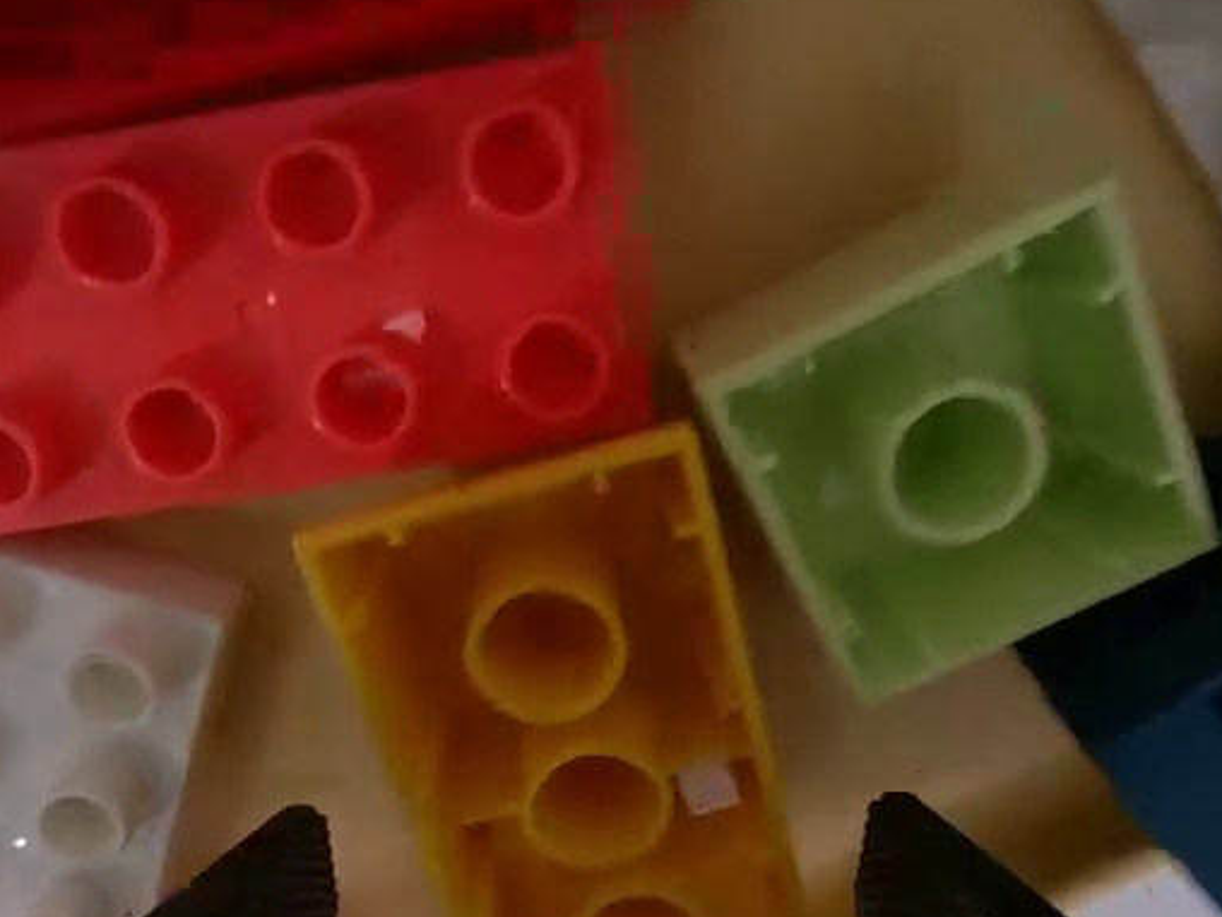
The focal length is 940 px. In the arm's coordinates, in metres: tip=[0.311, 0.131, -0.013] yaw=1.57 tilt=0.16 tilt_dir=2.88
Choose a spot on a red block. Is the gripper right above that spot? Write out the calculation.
Red block: at (265, 290)
Going straight down, the gripper lands at: (600, 853)
Offset right in the image ≈ -0.028 m
Offset up in the image ≈ 0.056 m
Image right, in the arm's axes = (cos(yaw), sin(yaw)) = (cos(1.57), sin(1.57)) = (0.001, 1.000)
Image up, in the arm's axes = (-sin(yaw), cos(yaw)) = (-1.000, 0.001)
Move = offset right × image right + offset up × image up = -0.028 × (0.001, 1.000) + 0.056 × (-1.000, 0.001) = (-0.056, -0.028) m
New position = tip + move = (0.311, 0.131) + (-0.056, -0.028) = (0.255, 0.103) m
Length of the move = √((-0.056)² + (-0.028)²) = 0.063 m
Lined up (within 0.02 m)? 0.063 ≥ 0.02, so no
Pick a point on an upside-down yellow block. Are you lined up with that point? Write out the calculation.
Upside-down yellow block: at (626, 802)
Going straight down, the gripper lands at: (600, 853)
Offset right in the image ≈ 0.002 m
Offset up in the image ≈ 0.009 m
Image right, in the arm's axes = (cos(yaw), sin(yaw)) = (cos(1.57), sin(1.57)) = (0.001, 1.000)
Image up, in the arm's axes = (-sin(yaw), cos(yaw)) = (-1.000, 0.001)
Move = offset right × image right + offset up × image up = 0.002 × (0.001, 1.000) + 0.009 × (-1.000, 0.001) = (-0.009, 0.002) m
New position = tip + move = (0.311, 0.131) + (-0.009, 0.002) = (0.302, 0.133) m
Length of the move = √((-0.009)² + 0.002²) = 0.009 m
Lined up (within 0.02 m)? 0.009 < 0.02, so yes
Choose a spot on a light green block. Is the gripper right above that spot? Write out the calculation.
Light green block: at (965, 441)
Going straight down, the gripper lands at: (600, 853)
Offset right in the image ≈ 0.030 m
Offset up in the image ≈ 0.043 m
Image right, in the arm's axes = (cos(yaw), sin(yaw)) = (cos(1.57), sin(1.57)) = (0.001, 1.000)
Image up, in the arm's axes = (-sin(yaw), cos(yaw)) = (-1.000, 0.001)
Move = offset right × image right + offset up × image up = 0.030 × (0.001, 1.000) + 0.043 × (-1.000, 0.001) = (-0.043, 0.030) m
New position = tip + move = (0.311, 0.131) + (-0.043, 0.030) = (0.268, 0.161) m
Length of the move = √((-0.043)² + 0.030²) = 0.052 m
Lined up (within 0.02 m)? 0.052 ≥ 0.02, so no
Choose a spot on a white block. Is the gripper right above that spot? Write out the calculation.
White block: at (10, 766)
Going straight down, the gripper lands at: (600, 853)
Offset right in the image ≈ -0.060 m
Offset up in the image ≈ 0.009 m
Image right, in the arm's axes = (cos(yaw), sin(yaw)) = (cos(1.57), sin(1.57)) = (0.001, 1.000)
Image up, in the arm's axes = (-sin(yaw), cos(yaw)) = (-1.000, 0.001)
Move = offset right × image right + offset up × image up = -0.060 × (0.001, 1.000) + 0.009 × (-1.000, 0.001) = (-0.009, -0.060) m
New position = tip + move = (0.311, 0.131) + (-0.009, -0.060) = (0.302, 0.071) m
Length of the move = √((-0.009)² + (-0.060)²) = 0.061 m
Lined up (within 0.02 m)? 0.061 ≥ 0.02, so no
